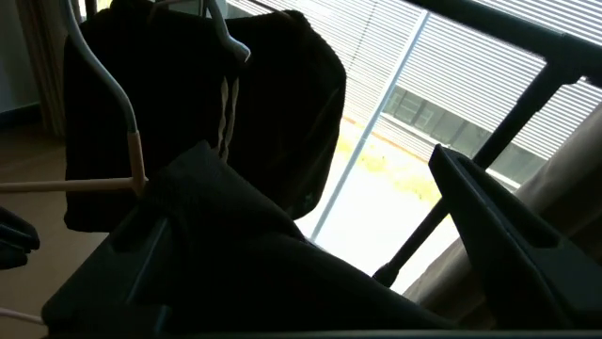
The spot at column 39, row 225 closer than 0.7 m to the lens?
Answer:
No
